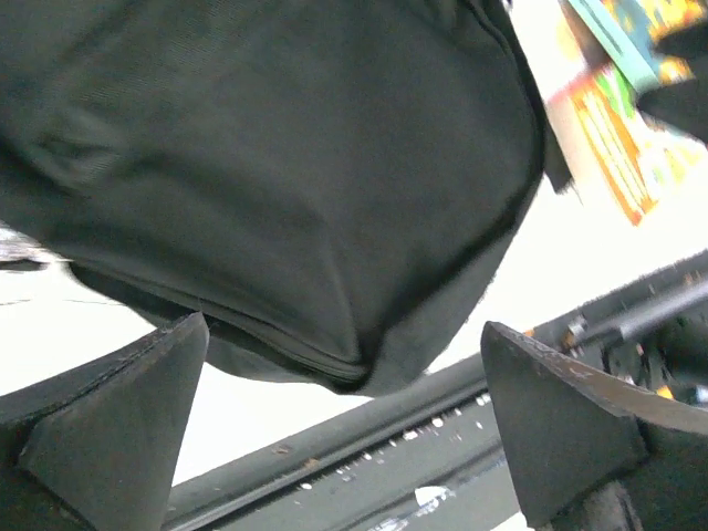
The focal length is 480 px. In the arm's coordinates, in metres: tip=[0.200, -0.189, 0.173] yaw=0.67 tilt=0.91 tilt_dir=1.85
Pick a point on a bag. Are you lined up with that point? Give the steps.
Bag: at (273, 157)
Going straight down, the gripper lands at: (271, 303)
Gap right in the picture ≈ 0.019 m
Gap up in the picture ≈ 0.076 m
Picture right, in the arm's axes = (cos(yaw), sin(yaw)) = (cos(0.67), sin(0.67)) = (0.784, 0.621)
Picture up, in the arm's axes = (-sin(yaw), cos(yaw)) = (-0.621, 0.784)
Move = gap right · picture right + gap up · picture up = 0.019 · (0.784, 0.621) + 0.076 · (-0.621, 0.784) = (-0.032, 0.071) m
Goal = tip + move = (0.200, -0.189) + (-0.032, 0.071) = (0.168, -0.118) m
Length of the move = √((-0.032)² + 0.071²) = 0.078 m
Lined up (within 0.02 m)? 0.078 ≥ 0.02, so no
